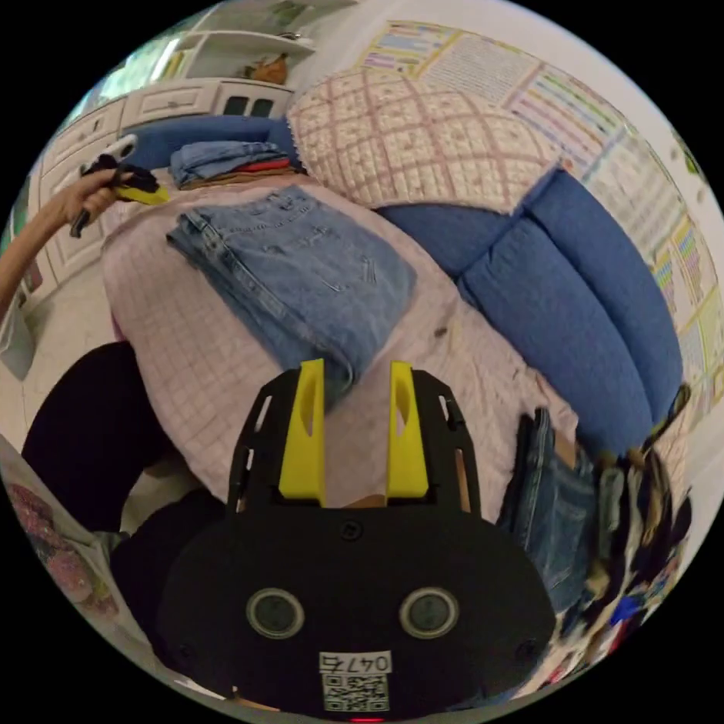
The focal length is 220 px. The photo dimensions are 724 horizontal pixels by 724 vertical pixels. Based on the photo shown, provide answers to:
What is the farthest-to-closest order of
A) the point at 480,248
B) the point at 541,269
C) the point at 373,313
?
the point at 480,248, the point at 541,269, the point at 373,313

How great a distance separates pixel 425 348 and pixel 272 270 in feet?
1.80

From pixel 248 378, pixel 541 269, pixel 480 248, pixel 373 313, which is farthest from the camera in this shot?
pixel 480 248

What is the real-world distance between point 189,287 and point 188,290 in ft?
0.04

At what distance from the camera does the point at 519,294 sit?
3.048ft

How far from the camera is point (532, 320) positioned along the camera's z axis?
93.1 cm

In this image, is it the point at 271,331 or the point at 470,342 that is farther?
the point at 470,342

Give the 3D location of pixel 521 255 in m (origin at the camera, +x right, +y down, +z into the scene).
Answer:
(0.827, -0.569, 0.884)

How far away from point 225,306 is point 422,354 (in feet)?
2.10

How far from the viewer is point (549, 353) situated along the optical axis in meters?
0.93

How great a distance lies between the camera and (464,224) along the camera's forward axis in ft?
3.17

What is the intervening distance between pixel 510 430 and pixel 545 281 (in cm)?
78.0

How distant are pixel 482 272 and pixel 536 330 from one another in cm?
42.8

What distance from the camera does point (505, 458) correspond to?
2.158 ft

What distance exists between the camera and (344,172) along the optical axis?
3.493 ft

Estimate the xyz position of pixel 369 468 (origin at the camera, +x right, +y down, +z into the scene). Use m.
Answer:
(0.017, 0.245, 0.467)

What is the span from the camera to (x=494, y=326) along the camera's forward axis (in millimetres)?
1080

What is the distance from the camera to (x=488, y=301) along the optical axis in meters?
1.04

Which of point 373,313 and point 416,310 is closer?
point 373,313

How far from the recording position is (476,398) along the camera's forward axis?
738 millimetres

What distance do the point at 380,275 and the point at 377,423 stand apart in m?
0.62

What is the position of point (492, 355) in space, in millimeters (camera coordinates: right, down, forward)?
(621, -33, 937)

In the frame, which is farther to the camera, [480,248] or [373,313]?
[480,248]
